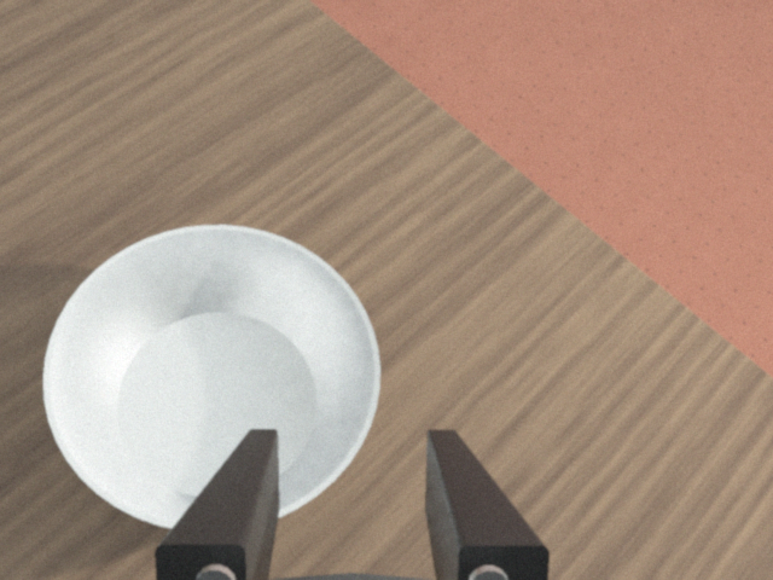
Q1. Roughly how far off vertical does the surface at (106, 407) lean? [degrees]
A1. 39°

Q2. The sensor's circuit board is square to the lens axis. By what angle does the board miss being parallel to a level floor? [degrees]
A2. 30°

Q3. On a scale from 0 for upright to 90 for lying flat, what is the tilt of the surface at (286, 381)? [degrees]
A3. 90°

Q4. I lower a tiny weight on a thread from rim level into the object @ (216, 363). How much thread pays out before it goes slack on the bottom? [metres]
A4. 0.030m

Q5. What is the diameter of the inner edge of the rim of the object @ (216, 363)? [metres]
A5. 0.098m

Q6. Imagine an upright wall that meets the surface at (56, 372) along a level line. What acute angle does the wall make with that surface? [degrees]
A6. 14°

